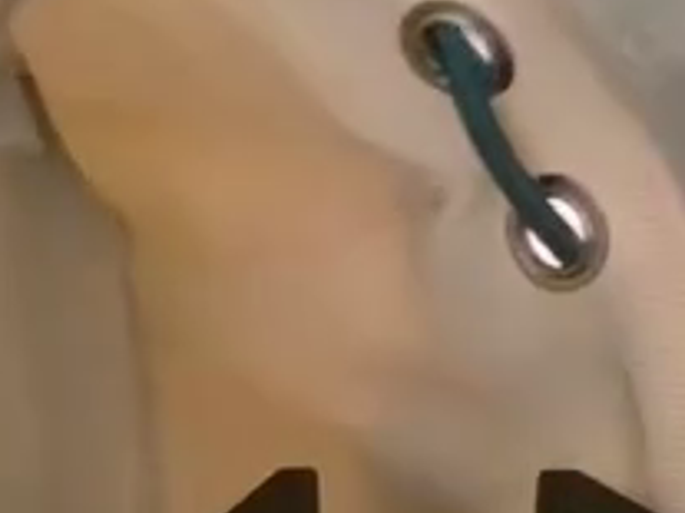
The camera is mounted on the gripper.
Relative to the camera, pixel [91, 253] sits at a depth of 7.6 inches.
As for pixel [74, 289] and pixel [554, 504], the farther away is pixel [74, 289].
From where the picture was taken, pixel [44, 186] is about 7.7 inches away.
The image puts pixel [24, 143] at a depth of 7.8 inches.
The Euclidean distance from pixel [24, 143] to pixel [44, 186] measures 0.3 inches.
The depth at pixel [97, 421] is 7.5 inches.
Straight-line distance, pixel [97, 421] to pixel [74, 289]: 0.9 inches.
